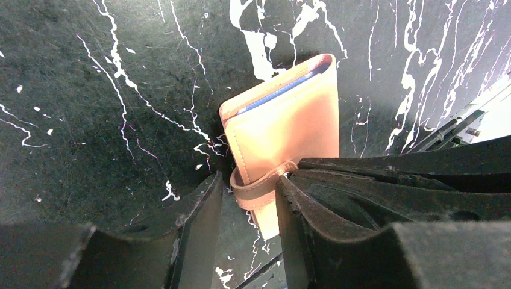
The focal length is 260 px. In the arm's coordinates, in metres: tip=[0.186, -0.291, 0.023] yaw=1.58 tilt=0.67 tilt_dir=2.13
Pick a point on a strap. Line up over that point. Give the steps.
Strap: pixel (254, 195)
Where the gripper would land: (246, 178)
Error right in the picture ≈ 0.000 m
Error up in the picture ≈ -0.007 m
Picture right, in the arm's axes = (cos(yaw), sin(yaw)) = (cos(1.58), sin(1.58)) = (-0.009, 1.000)
Picture up, in the arm's axes = (-sin(yaw), cos(yaw)) = (-1.000, -0.009)
Move = error right * picture right + error up * picture up = 0.000 * (-0.009, 1.000) + (-0.007) * (-1.000, -0.009) = (0.007, 0.000) m
Goal = tip + move = (0.186, -0.291) + (0.007, 0.000) = (0.193, -0.291) m
Length of the move = sqrt(0.007^2 + 0.000^2) = 0.007 m
Lined up before the move (within 0.02 m)? 0.007 < 0.02, so yes
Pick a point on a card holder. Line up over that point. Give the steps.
Card holder: pixel (284, 132)
Where the gripper would land: (246, 178)
Error right in the picture ≈ 0.019 m
Error up in the picture ≈ 0.028 m
Picture right, in the arm's axes = (cos(yaw), sin(yaw)) = (cos(1.58), sin(1.58)) = (-0.009, 1.000)
Picture up, in the arm's axes = (-sin(yaw), cos(yaw)) = (-1.000, -0.009)
Move = error right * picture right + error up * picture up = 0.019 * (-0.009, 1.000) + 0.028 * (-1.000, -0.009) = (-0.028, 0.019) m
Goal = tip + move = (0.186, -0.291) + (-0.028, 0.019) = (0.158, -0.272) m
Length of the move = sqrt((-0.028)^2 + 0.019^2) = 0.034 m
Lined up before the move (within 0.02 m)? 0.034 >= 0.02, so no
